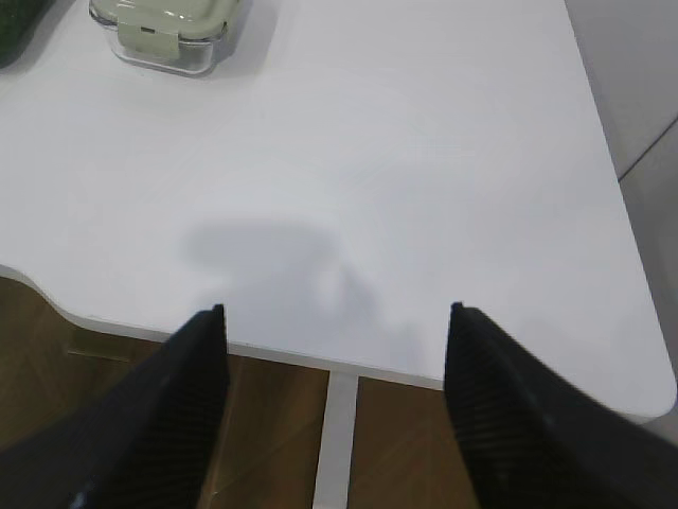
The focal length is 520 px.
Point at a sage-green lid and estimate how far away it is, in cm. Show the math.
Location: (189, 20)
Opposite edges: (106, 19), (230, 19)
Size in pixels = 230 − 106 = 124 px
Real size ≈ 9.1 cm
Distance from the camera = focal length × real size ÷ size in pixels = 520 × 9.1 ÷ 124 = 38.2 cm
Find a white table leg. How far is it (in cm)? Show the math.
Location: (333, 474)
Opposite edges: (322, 439), (352, 443)
Size in pixels = √((352 − 322)² + (443 − 439)²) = 30 px
Real size ≈ 5.9 cm
Distance from the camera = focal length × real size ÷ size in pixels = 520 × 5.9 ÷ 30 = 102.3 cm
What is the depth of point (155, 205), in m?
0.367
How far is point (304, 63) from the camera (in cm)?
48.7
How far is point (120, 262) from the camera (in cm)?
33.7
